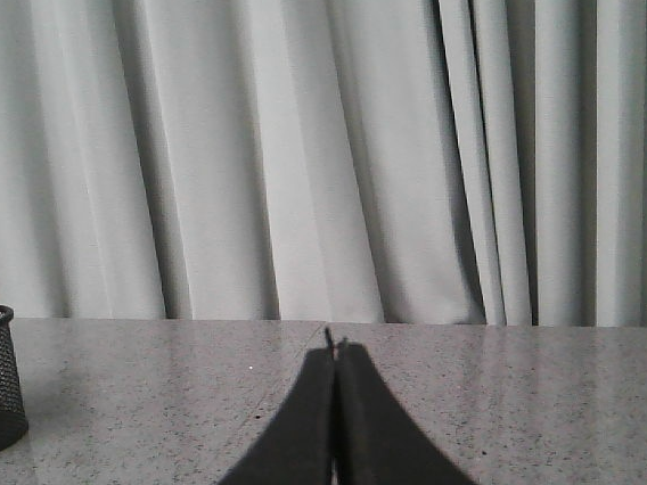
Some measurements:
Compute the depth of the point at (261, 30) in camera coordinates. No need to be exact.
It's 25 inches away.
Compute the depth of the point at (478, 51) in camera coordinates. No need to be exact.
It's 23 inches away.
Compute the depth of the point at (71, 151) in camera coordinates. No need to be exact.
It's 30 inches away.
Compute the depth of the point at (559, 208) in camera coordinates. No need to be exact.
It's 24 inches away.
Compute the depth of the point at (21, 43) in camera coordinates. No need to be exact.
It's 29 inches away.
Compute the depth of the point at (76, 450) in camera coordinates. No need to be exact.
It's 16 inches away.
